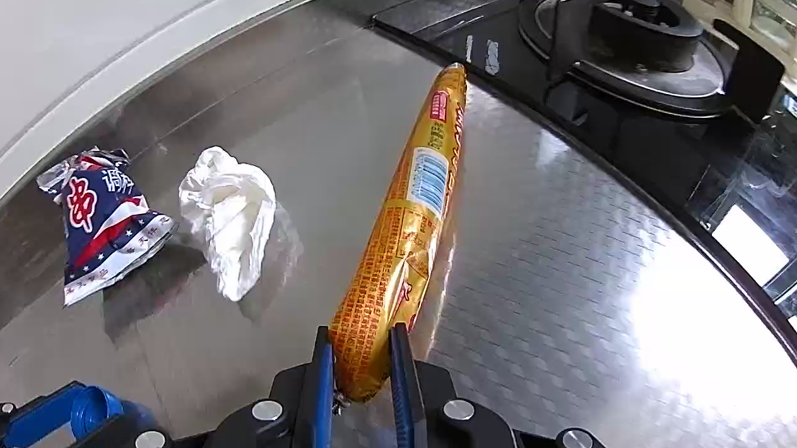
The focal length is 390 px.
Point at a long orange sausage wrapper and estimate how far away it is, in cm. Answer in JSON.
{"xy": [386, 291], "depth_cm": 12.3}
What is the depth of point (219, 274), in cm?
17.7
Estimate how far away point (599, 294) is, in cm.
15.4
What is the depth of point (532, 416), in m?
0.132
